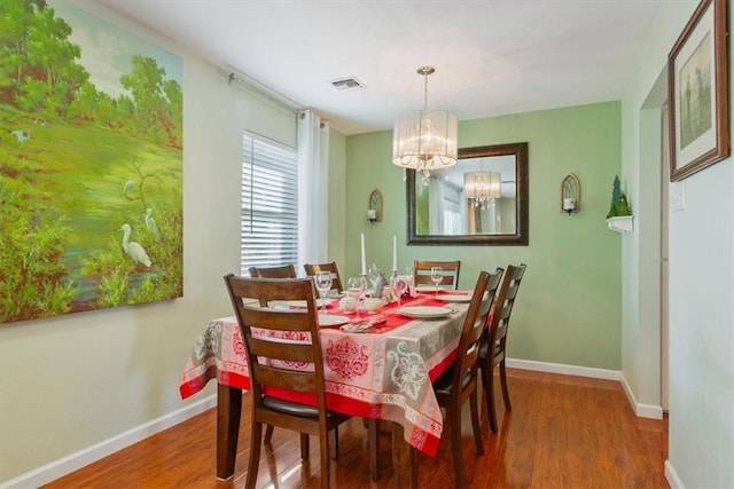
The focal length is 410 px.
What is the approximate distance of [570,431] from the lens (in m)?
2.51

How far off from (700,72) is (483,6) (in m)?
1.10

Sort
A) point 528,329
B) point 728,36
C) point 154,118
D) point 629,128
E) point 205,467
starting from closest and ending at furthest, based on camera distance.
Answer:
1. point 728,36
2. point 205,467
3. point 154,118
4. point 629,128
5. point 528,329

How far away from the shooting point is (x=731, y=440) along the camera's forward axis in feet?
4.36

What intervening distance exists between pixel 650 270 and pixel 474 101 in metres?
1.95

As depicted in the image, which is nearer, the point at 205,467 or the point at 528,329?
the point at 205,467

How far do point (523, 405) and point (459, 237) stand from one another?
1.73 metres

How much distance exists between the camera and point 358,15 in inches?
90.6

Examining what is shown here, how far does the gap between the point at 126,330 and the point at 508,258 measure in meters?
3.21

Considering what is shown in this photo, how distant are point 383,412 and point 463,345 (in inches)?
19.7

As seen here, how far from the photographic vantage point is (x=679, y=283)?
1.87 metres

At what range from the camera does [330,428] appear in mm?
1609

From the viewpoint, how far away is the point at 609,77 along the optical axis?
3121 millimetres

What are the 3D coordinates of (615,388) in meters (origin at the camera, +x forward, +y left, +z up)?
(3.29, -1.99, -1.16)

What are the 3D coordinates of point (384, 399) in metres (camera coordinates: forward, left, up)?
(1.55, -0.07, -0.59)

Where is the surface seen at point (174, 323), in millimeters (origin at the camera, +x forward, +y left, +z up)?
(2670, 1254, -517)

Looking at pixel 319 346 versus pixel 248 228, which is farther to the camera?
pixel 248 228

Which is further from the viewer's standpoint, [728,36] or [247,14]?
[247,14]

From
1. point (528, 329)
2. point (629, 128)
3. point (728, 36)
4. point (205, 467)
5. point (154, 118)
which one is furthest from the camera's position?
point (528, 329)

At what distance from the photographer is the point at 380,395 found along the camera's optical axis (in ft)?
5.09

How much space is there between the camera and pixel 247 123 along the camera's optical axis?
3309mm

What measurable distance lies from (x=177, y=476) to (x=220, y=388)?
54cm

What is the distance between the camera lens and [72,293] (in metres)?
2.04
